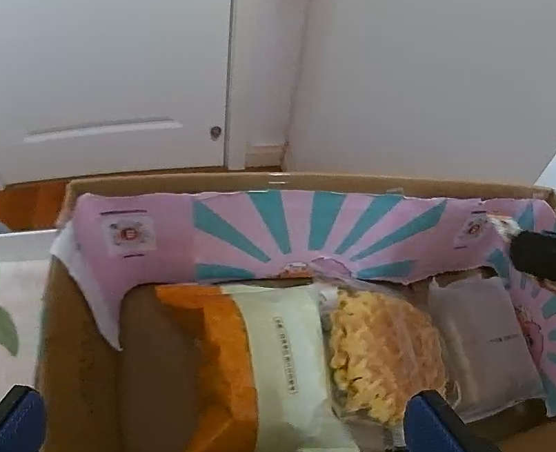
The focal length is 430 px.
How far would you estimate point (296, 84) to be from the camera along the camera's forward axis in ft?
3.790

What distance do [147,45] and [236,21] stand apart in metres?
0.228

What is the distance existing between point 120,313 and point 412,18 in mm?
545

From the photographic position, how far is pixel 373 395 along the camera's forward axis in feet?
0.669

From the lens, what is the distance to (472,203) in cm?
24.6

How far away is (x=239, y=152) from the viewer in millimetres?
1326

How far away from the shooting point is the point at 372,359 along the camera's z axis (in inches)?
8.51

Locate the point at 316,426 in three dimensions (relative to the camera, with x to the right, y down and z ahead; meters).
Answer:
(0.022, 0.101, 0.199)

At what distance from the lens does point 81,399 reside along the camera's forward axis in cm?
16.7

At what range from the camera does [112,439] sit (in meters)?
0.192

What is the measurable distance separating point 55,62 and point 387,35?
807mm

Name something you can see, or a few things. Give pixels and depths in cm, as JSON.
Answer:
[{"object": "grey packet", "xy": [483, 352], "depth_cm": 24.6}, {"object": "orange-and-pale-green bag", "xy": [262, 380], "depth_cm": 19.7}, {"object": "cardboard box", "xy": [83, 401], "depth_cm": 16.8}]

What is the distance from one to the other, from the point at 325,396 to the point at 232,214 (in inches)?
4.25

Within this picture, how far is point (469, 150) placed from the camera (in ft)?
1.509

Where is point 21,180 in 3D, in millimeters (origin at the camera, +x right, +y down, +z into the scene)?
(-835, -169, 1211)

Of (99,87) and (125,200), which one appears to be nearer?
(125,200)

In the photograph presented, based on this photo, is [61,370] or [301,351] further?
[301,351]
